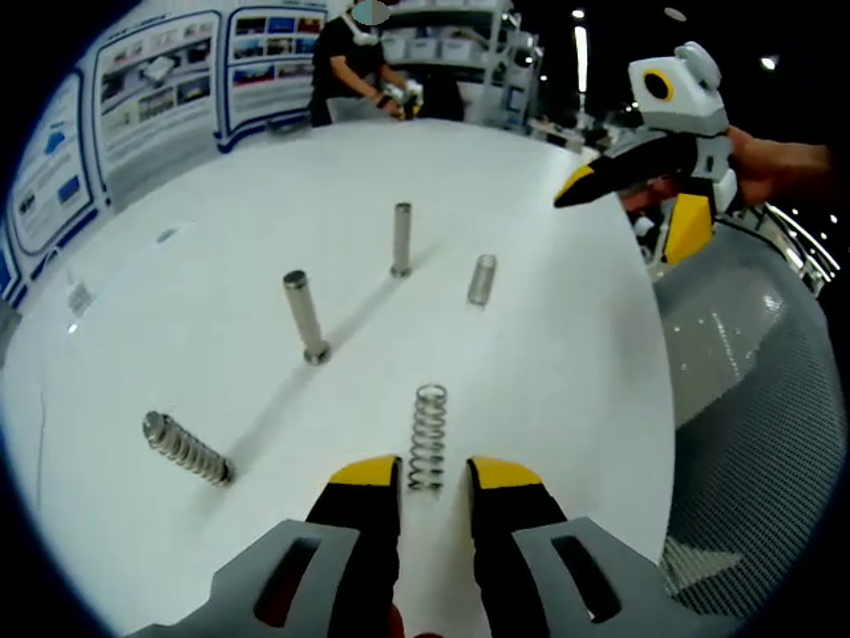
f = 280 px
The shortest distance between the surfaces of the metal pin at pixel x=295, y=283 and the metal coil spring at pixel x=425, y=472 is 2.2 in.
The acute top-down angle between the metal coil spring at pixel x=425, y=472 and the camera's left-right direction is 86°.
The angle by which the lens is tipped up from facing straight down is 45°.
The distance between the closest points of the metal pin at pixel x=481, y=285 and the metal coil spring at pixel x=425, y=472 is 2.9 in.
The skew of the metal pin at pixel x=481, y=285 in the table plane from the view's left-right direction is 73°.
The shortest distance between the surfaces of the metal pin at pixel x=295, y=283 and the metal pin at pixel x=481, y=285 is 4.0 in.
